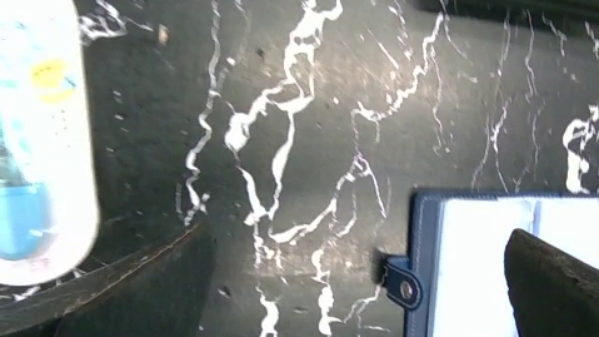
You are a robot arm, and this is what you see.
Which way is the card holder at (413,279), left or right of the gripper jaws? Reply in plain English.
It's right for the card holder at (413,279).
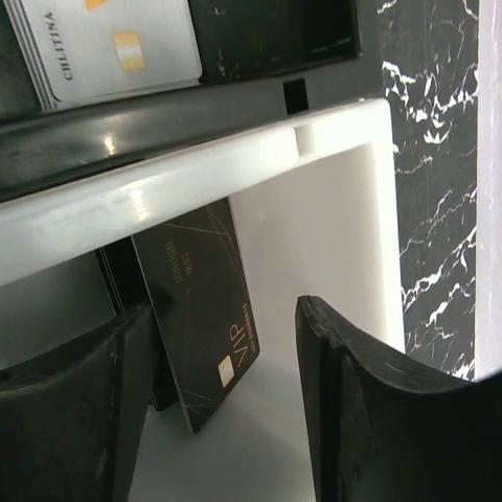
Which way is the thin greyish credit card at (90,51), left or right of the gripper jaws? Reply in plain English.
It's left for the thin greyish credit card at (90,51).
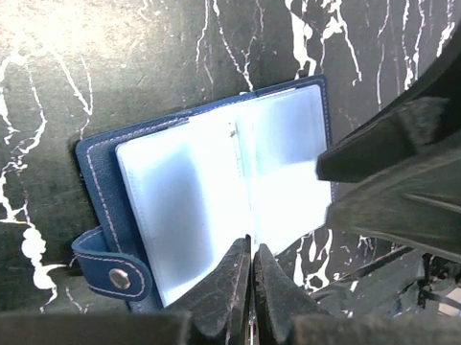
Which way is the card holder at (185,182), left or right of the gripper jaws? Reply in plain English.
It's left for the card holder at (185,182).
